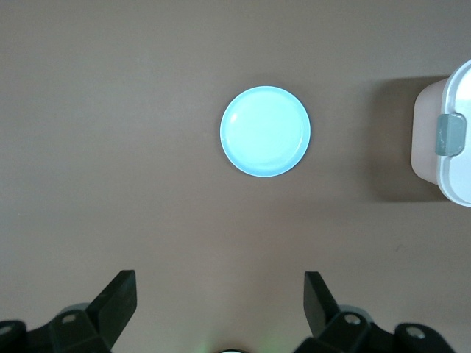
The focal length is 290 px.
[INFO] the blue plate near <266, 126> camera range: 60 cm
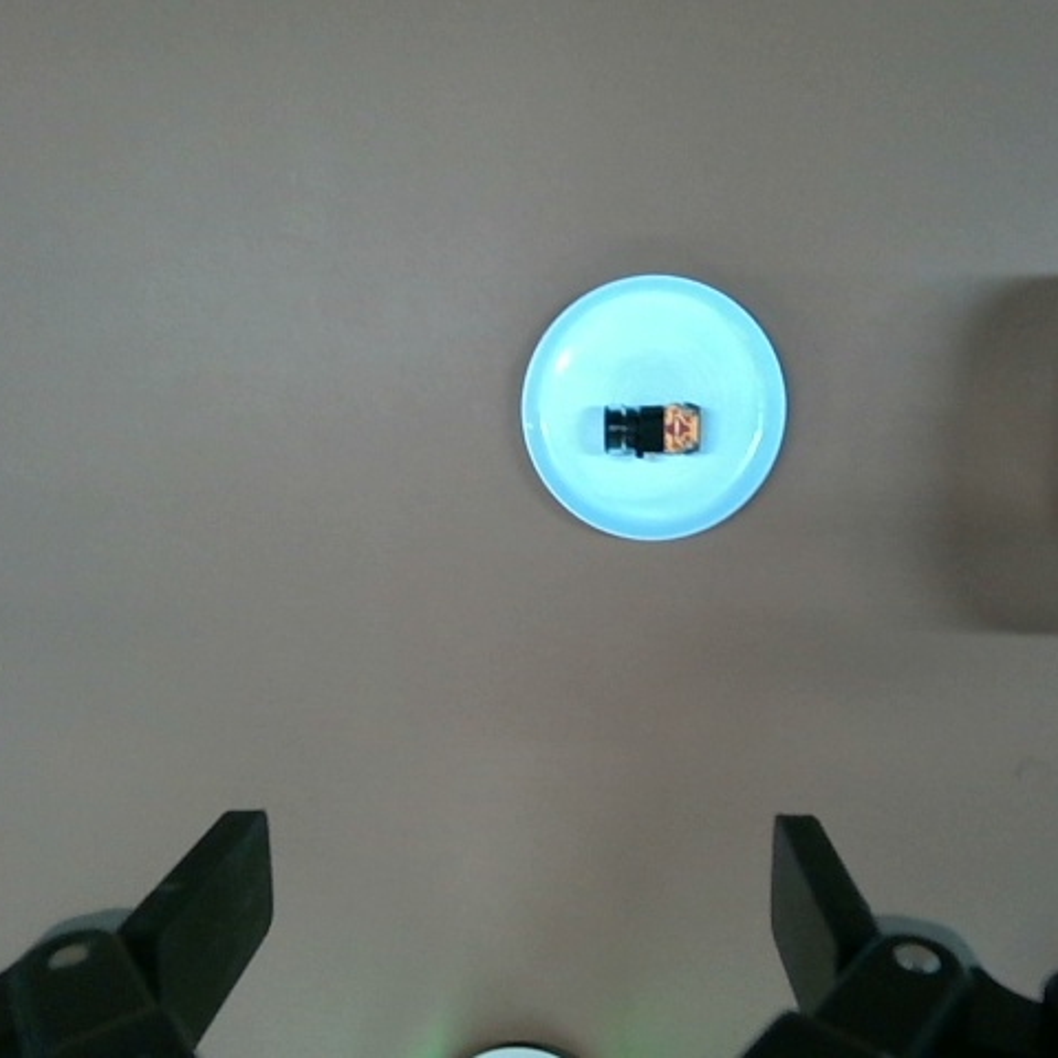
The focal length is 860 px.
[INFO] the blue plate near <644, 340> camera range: 61 cm
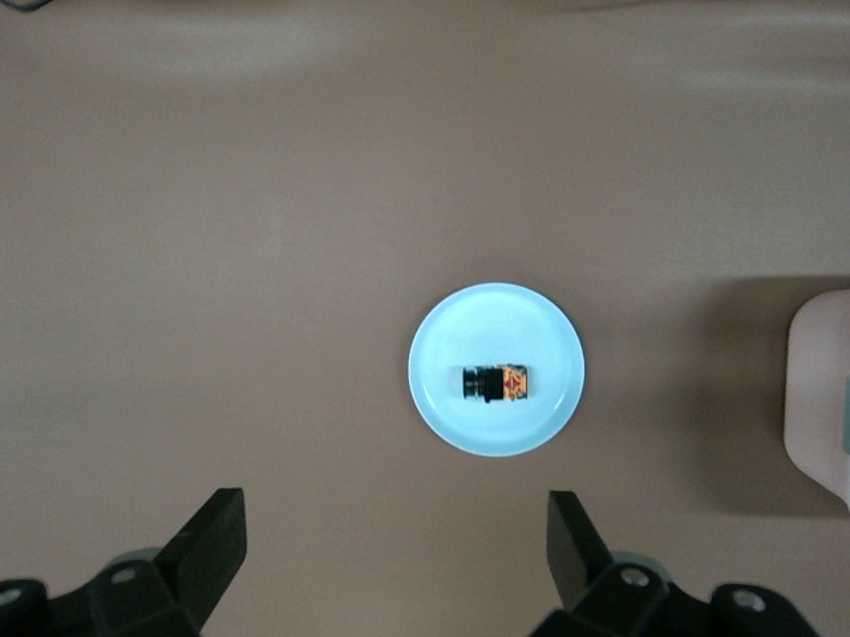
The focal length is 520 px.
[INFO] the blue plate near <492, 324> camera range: 55 cm
